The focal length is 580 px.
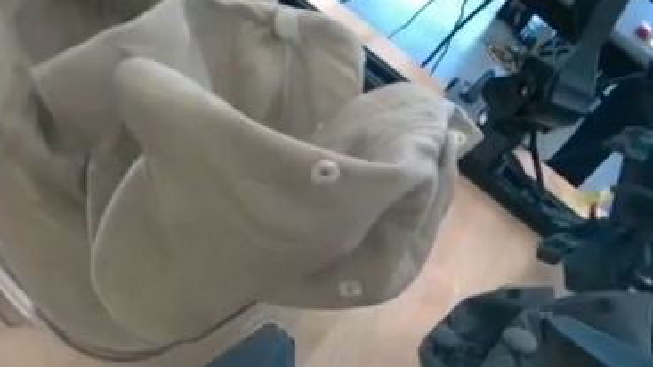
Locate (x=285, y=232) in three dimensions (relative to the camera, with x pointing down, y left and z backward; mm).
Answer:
(17, 14, -199)

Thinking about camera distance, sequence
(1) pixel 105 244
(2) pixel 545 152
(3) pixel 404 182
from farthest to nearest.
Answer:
(2) pixel 545 152
(1) pixel 105 244
(3) pixel 404 182

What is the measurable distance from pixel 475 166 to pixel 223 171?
55.1 cm

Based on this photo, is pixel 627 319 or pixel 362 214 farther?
pixel 627 319

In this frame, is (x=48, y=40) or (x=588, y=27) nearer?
(x=48, y=40)

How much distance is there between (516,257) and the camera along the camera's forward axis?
0.620 metres

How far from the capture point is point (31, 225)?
11.42 inches

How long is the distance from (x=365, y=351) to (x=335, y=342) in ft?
0.086

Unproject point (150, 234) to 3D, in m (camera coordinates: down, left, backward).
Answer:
(0.023, 0.078, -0.258)

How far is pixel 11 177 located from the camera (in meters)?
0.266

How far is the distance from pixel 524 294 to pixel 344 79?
0.176 m

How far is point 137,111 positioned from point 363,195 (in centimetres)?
8.1

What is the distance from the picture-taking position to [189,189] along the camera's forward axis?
207mm

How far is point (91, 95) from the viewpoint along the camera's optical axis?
0.249 metres

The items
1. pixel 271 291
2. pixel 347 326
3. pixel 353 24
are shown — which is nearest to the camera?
pixel 271 291

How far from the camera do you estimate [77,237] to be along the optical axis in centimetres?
29.9

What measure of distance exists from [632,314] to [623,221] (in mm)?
204

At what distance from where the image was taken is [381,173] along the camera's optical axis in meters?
0.192

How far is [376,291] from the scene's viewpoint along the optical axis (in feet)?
0.764

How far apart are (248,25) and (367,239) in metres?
0.153

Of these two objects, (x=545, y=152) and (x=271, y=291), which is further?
(x=545, y=152)

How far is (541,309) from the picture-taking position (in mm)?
325

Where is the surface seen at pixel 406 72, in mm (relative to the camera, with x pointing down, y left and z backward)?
(-153, -112, -813)
